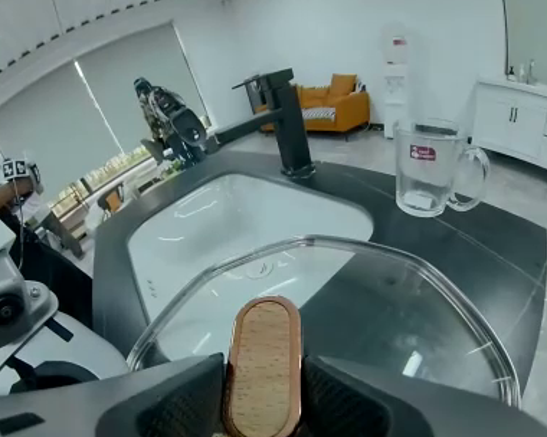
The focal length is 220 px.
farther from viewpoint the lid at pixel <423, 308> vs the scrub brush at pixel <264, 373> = lid
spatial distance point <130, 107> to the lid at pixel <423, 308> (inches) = 181.9
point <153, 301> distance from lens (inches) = 9.8
